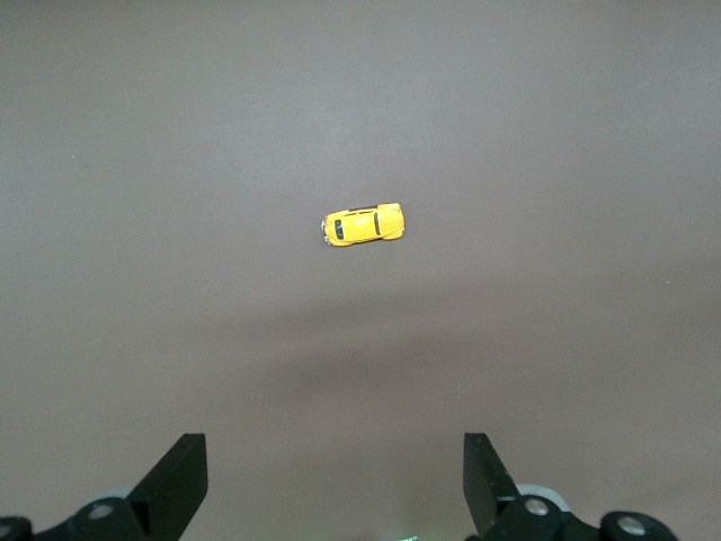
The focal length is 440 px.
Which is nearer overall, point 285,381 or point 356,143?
point 356,143

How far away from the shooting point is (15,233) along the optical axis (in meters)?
0.58

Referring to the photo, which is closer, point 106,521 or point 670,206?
point 106,521

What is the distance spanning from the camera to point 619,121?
585mm

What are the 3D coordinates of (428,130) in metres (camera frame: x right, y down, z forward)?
(0.086, -0.193, 0.578)

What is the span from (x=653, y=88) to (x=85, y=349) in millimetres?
861

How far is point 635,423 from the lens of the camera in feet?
2.18

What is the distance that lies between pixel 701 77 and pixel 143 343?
0.84m

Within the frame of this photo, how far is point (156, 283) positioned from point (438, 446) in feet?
1.56

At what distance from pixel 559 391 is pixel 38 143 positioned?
31.49 inches

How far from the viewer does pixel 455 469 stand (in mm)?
668

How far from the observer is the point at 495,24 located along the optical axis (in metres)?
0.56

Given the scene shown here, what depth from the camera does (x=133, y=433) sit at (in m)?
0.64

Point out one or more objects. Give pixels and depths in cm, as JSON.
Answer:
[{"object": "car", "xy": [363, 224], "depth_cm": 56.9}]

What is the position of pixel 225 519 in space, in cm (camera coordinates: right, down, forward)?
(-21.3, 37.6, 66.9)

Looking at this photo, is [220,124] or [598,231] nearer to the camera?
[220,124]

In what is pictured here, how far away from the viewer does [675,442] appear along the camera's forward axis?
673mm

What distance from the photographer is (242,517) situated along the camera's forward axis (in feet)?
2.20
